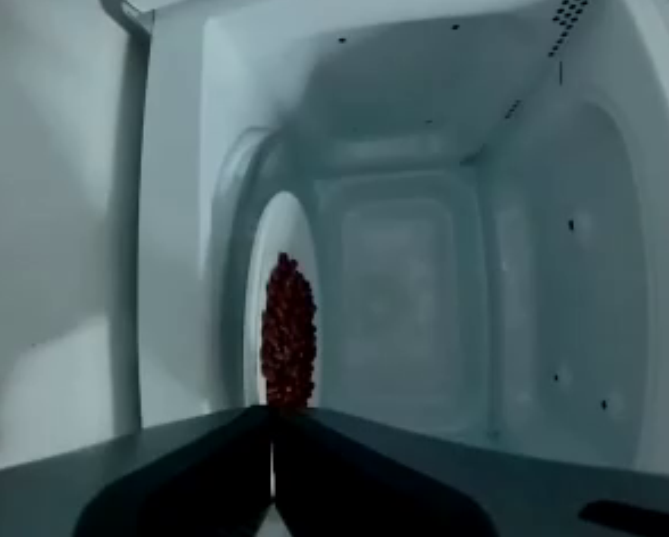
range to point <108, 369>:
11.5 cm.
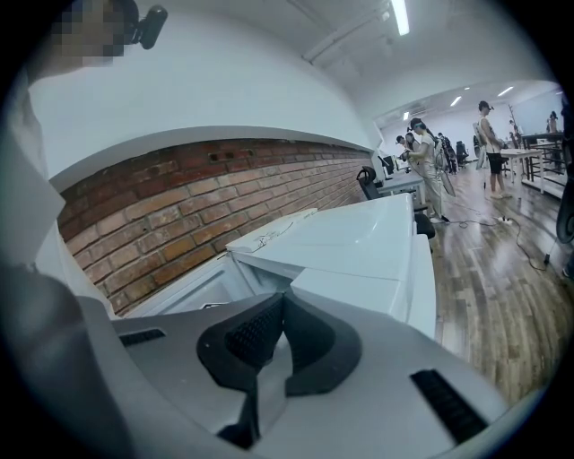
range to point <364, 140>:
190.4 cm.
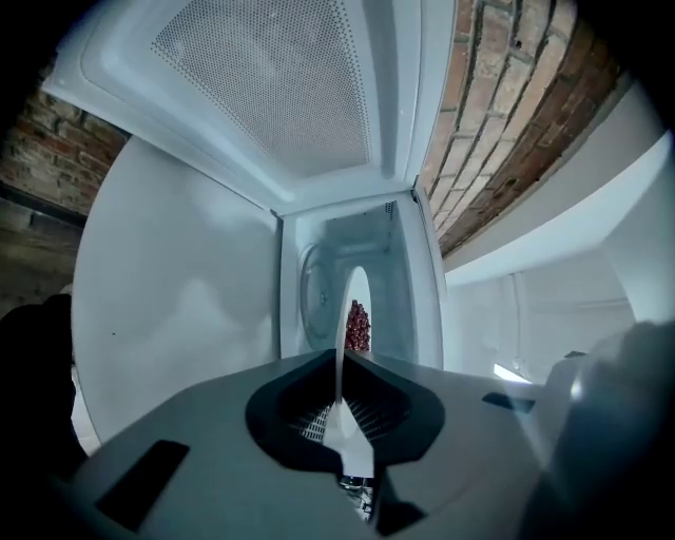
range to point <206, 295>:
14.4 cm.
